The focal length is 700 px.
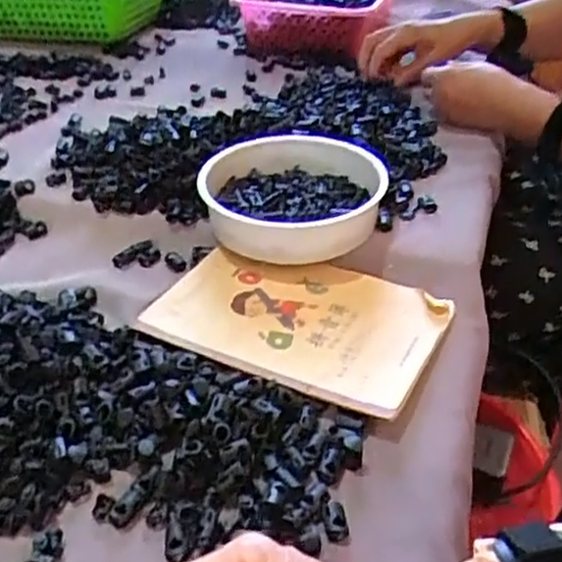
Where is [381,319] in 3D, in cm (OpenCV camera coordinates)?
(7.7, 2.9, 53.6)

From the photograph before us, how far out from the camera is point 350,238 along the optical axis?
1.909 ft

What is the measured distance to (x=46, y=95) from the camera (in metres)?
0.87

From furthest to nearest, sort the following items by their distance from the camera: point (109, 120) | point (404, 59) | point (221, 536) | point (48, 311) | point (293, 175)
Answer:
point (404, 59)
point (109, 120)
point (293, 175)
point (48, 311)
point (221, 536)

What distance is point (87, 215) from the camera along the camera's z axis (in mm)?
657

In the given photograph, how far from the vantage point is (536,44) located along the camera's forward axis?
973mm

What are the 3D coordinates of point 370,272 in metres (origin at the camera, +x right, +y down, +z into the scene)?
(0.076, -0.008, 0.588)

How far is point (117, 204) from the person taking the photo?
0.65 m

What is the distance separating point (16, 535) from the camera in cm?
39.9

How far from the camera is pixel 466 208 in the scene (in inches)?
26.41

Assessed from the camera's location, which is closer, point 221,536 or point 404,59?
point 221,536

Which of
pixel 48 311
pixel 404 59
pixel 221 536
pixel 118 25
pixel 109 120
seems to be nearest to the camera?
pixel 221 536

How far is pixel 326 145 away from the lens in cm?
67.6

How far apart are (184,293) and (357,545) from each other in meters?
0.24

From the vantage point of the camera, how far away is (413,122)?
0.78 metres

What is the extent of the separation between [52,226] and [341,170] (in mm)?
280

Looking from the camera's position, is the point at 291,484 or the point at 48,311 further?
the point at 48,311

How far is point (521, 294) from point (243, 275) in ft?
1.22

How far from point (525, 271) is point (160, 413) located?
503 mm

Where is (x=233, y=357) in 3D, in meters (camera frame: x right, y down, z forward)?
(-0.034, 0.054, 0.497)

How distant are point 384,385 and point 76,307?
0.790 ft

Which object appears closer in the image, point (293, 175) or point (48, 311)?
point (48, 311)

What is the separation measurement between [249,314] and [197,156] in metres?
0.21
